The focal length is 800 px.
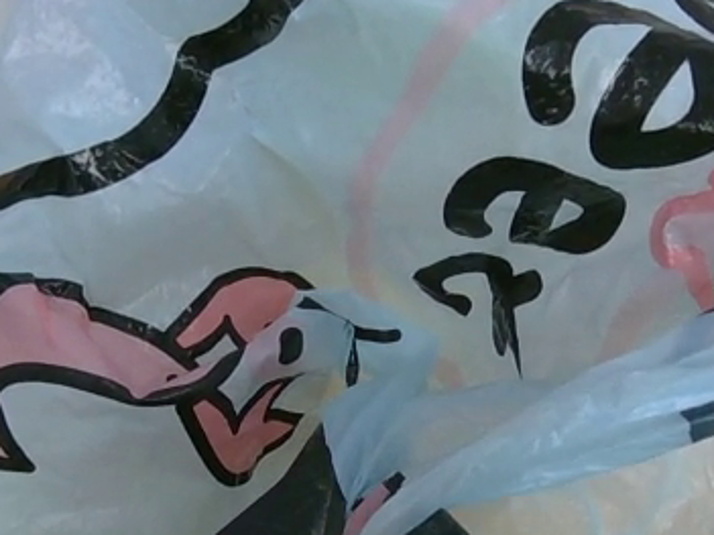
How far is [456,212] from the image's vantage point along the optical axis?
0.147 m

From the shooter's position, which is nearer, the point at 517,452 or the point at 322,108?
the point at 517,452

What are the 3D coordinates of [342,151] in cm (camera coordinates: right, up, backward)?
(-0.3, 2.2, -15.1)

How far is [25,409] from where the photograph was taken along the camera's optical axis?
0.157 metres

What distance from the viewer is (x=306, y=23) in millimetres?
149

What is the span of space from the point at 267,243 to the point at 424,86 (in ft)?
0.139

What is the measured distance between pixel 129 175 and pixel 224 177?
0.018m

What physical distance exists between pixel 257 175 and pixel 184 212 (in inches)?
0.63

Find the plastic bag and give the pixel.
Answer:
(550, 253)

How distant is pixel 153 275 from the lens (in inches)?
6.21

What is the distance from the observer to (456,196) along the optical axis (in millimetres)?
147

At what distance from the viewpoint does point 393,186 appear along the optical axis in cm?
14.8

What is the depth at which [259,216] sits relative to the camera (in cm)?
15.6

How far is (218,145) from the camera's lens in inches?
6.09

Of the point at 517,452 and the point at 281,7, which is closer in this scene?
the point at 517,452

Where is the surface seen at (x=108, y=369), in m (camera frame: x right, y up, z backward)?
(-0.050, -0.020, -0.157)

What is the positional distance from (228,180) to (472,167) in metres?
0.047
